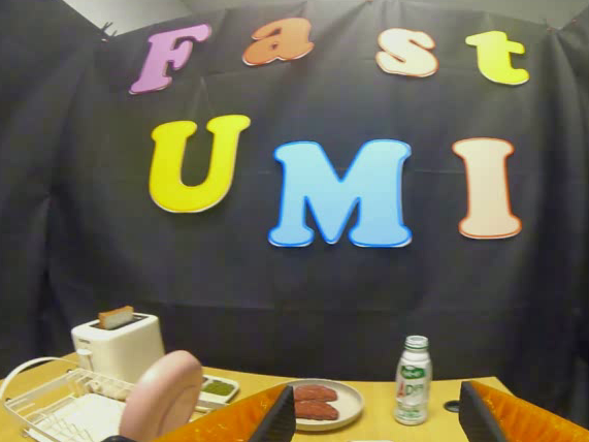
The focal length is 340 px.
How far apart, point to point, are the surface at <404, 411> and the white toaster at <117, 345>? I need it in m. 0.577 meters
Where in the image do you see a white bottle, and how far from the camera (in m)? <413, 381>, 0.480 meters
